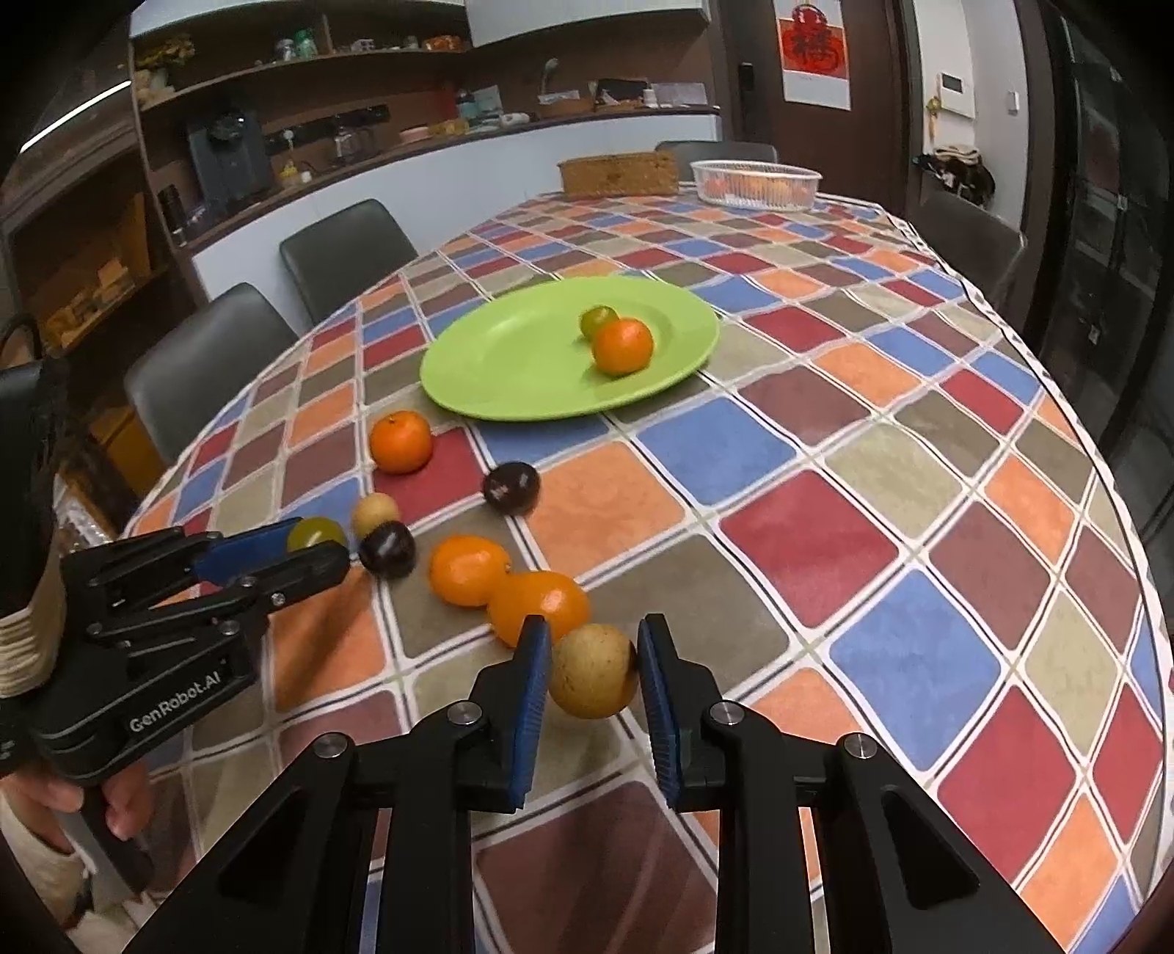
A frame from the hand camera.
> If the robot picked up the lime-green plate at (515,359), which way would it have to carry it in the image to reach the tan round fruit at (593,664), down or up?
Down
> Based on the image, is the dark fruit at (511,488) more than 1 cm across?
Yes
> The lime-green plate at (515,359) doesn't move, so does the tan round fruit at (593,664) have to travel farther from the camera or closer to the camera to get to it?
Farther
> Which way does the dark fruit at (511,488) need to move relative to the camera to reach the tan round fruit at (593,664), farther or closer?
Closer
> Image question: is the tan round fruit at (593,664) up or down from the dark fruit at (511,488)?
Down
